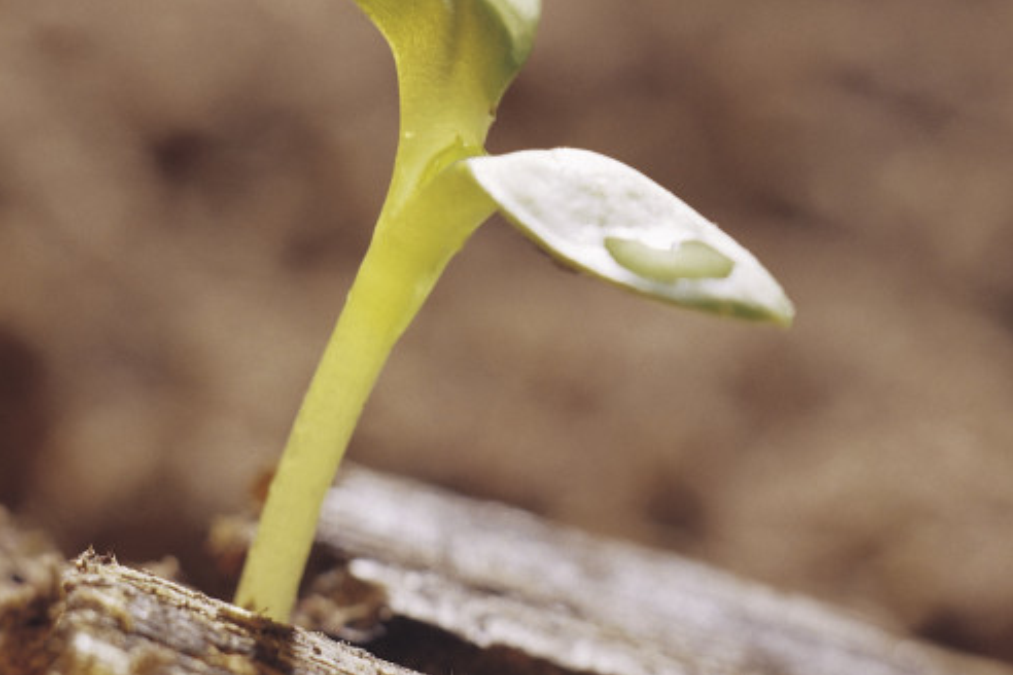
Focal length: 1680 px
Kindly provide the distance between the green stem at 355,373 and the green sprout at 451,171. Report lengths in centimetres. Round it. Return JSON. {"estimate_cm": 1}
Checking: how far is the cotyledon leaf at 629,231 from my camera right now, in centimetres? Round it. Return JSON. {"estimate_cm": 7}
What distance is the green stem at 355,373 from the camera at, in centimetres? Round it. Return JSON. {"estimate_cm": 9}
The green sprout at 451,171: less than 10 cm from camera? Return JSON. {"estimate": true}
